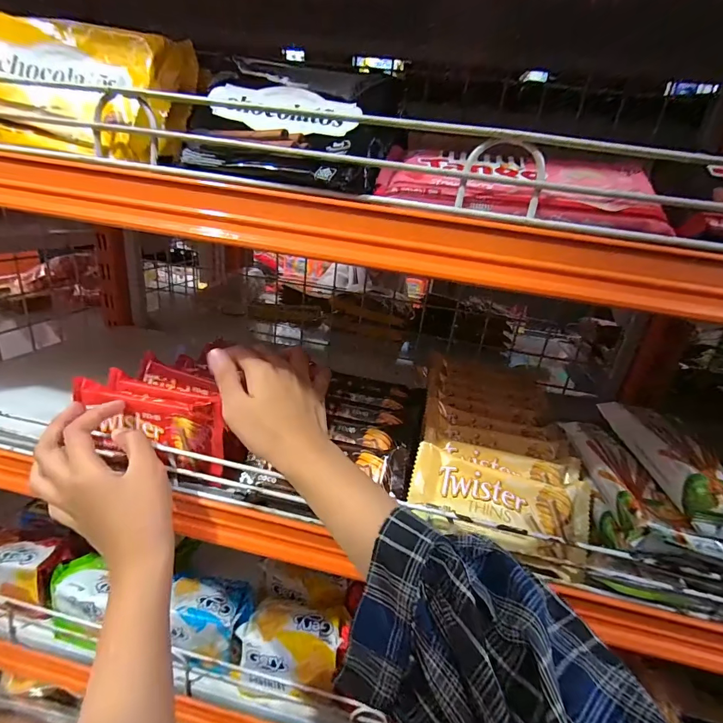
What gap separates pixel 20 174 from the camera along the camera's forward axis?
263mm

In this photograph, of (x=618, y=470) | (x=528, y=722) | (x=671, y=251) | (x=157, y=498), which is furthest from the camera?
(x=618, y=470)

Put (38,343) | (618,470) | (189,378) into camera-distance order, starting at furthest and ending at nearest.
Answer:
(38,343) > (189,378) > (618,470)

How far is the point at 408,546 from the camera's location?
234 mm

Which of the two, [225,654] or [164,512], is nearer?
[164,512]

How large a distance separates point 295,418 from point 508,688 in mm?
203

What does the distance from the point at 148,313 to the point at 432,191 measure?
2.191ft

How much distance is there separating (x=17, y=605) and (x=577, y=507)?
664mm

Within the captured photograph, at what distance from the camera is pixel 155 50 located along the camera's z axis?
26.2 centimetres

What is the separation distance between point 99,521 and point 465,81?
2.087 feet

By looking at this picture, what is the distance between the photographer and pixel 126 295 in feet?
2.29

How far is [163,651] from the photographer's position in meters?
0.26

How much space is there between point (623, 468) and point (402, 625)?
23.6cm

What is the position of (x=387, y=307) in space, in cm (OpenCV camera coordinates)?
(5.5, -11.4, 82.4)

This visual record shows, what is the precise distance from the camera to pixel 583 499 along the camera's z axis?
1.055 feet

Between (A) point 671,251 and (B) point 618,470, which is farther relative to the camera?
(B) point 618,470

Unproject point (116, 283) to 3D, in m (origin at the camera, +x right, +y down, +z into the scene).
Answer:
(-0.430, -0.136, 0.680)

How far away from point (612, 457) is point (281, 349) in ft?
1.04

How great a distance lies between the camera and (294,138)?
245 millimetres

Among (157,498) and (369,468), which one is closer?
(157,498)

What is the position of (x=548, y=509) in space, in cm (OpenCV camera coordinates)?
(15.0, 11.9, 31.2)

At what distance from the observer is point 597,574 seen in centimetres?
29.3

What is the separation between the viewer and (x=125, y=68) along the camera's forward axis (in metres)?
0.26
